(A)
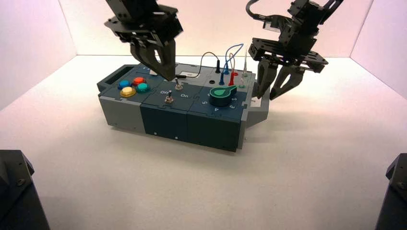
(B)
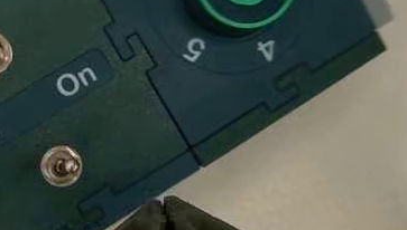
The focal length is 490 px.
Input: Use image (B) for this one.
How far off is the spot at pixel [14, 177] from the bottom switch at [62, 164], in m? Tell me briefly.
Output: Somewhere around 0.019 metres.
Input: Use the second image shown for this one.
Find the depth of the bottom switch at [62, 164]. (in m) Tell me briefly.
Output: I'd estimate 0.188 metres.
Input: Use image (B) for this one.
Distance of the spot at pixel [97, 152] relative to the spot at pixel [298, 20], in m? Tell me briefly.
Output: Around 0.100 metres, point to point.
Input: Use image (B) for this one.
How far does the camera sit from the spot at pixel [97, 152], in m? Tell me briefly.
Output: The spot at pixel [97, 152] sits about 0.192 metres away.
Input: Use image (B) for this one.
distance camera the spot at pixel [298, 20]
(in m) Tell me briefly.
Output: The spot at pixel [298, 20] sits about 0.213 metres away.
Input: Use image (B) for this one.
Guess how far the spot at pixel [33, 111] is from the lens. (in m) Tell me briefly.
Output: Close to 0.185 metres.
